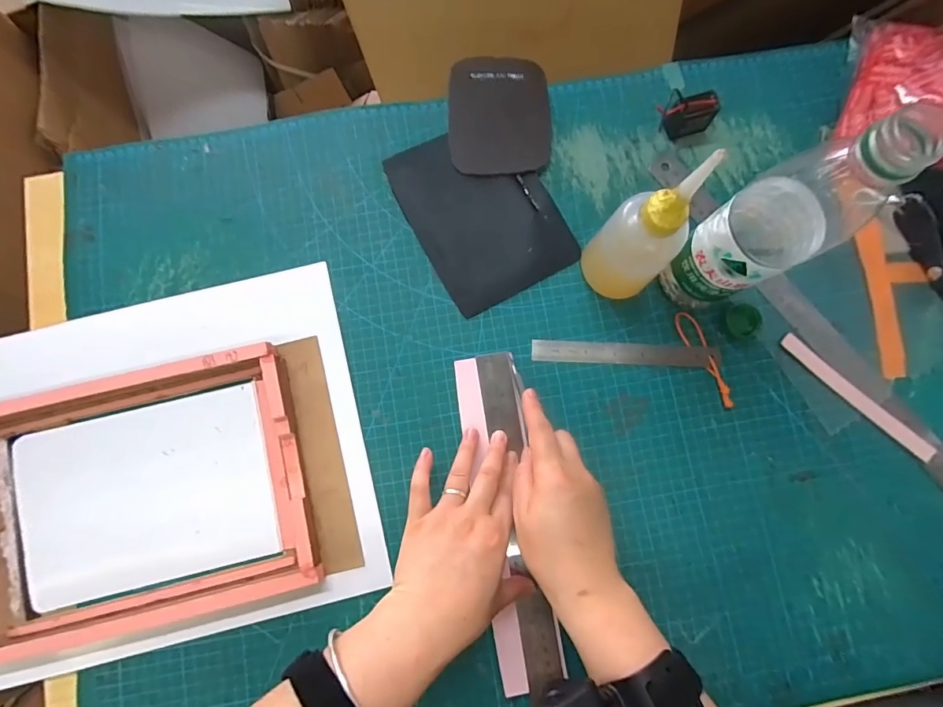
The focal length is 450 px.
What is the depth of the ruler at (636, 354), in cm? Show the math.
Edges: (531, 350), (719, 357)
True size ≈ 17.1 cm
Apparent size = √((719 − 531)² + (357 − 350)²) = 188 px
Distance from the camera = focal length × true size / apparent size = 450 × 17.1 / 188 = 40.9 cm
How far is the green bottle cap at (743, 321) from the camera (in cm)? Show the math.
Edges: (723, 321), (762, 321)
True size ≈ 3.5 cm
Apparent size = 762 − 723 = 39 px
Distance from the camera = focal length × true size / apparent size = 450 × 3.5 / 39 = 40.4 cm
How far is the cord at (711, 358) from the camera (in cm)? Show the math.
Edges: (679, 311), (728, 409)
True size ≈ 9.8 cm
Apparent size = √((728 − 679)² + (409 − 311)²) = 110 px
Distance from the camera = focal length × true size / apparent size = 450 × 9.8 / 110 = 40.1 cm
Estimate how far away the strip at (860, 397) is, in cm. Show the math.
Edges: (782, 339), (933, 457)
True size ≈ 17.0 cm
Apparent size = √((933 − 782)² + (457 − 339)²) = 192 px
Distance from the camera = focal length × true size / apparent size = 450 × 17.0 / 192 = 39.8 cm
